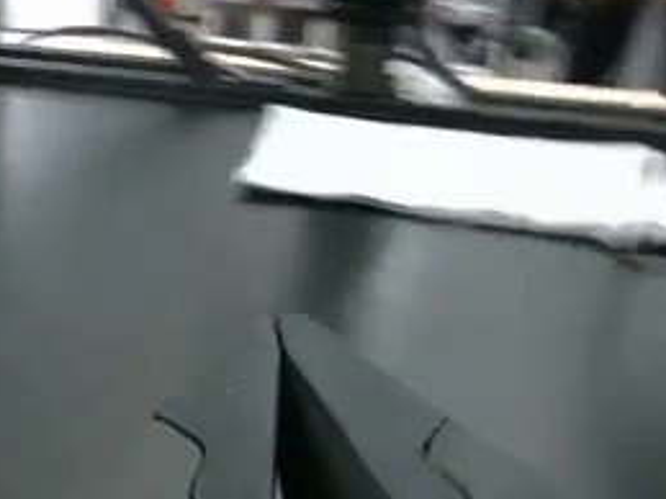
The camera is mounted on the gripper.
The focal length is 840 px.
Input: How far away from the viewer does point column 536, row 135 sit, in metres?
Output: I'd say 0.733 m.
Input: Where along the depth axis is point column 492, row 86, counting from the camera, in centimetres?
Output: It's 81.3 cm away.
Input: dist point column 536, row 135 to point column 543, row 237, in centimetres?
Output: Around 19.9 cm.
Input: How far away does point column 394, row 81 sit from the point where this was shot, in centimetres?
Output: Close to 73.7 cm.
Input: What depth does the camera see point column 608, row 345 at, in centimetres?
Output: Somewhere near 45.0 cm.
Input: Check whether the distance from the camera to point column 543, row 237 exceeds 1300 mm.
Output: nope
